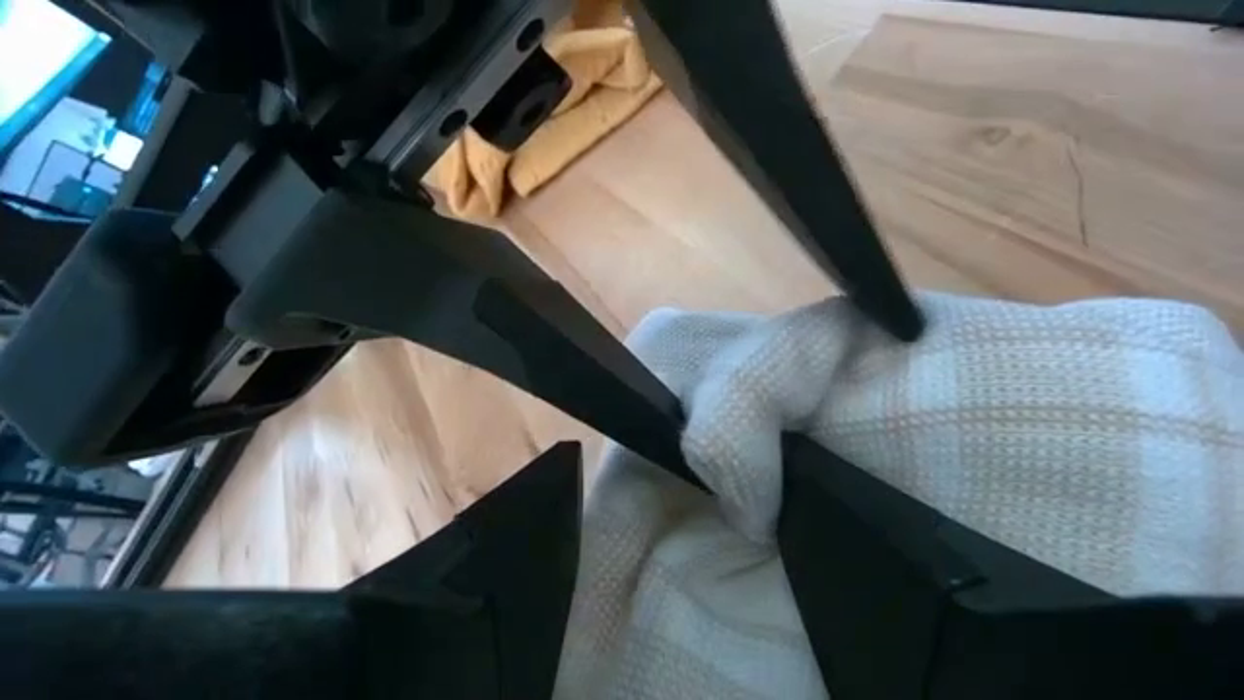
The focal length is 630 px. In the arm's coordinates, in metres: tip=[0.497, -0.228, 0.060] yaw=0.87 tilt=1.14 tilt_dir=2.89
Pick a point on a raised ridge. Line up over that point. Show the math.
Raised ridge: pixel (749, 438)
Going straight down, the gripper lands at: (685, 465)
Gap right in the picture ≈ 0.013 m
Gap up in the picture ≈ 0.000 m
Picture right, in the arm's axes = (cos(yaw), sin(yaw)) = (cos(0.87), sin(0.87)) = (0.645, 0.764)
Picture up, in the arm's axes = (-sin(yaw), cos(yaw)) = (-0.764, 0.645)
Move = gap right × picture right + gap up × picture up = 0.013 × (0.645, 0.764) + 0.000 × (-0.764, 0.645) = (0.008, 0.010) m
Goal = tip + move = (0.497, -0.228) + (0.008, 0.010) = (0.505, -0.218) m
Distance to move = √(0.008² + 0.010²) = 0.013 m
Lined up to begin with (within 0.02 m)? 0.013 < 0.02, so yes
